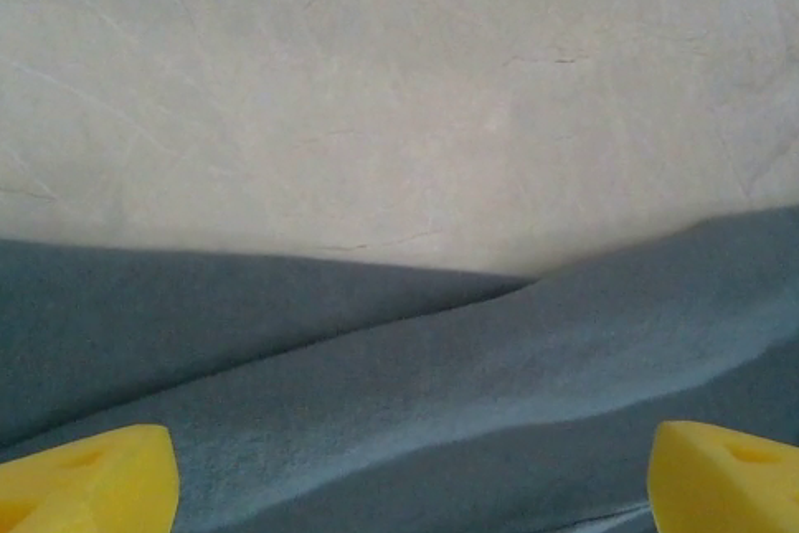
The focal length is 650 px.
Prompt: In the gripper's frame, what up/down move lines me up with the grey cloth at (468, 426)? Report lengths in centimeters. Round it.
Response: 7 centimetres down

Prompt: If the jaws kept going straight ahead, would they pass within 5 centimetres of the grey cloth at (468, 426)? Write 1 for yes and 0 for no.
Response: 0

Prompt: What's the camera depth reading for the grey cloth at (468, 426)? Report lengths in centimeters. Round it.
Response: about 19 centimetres

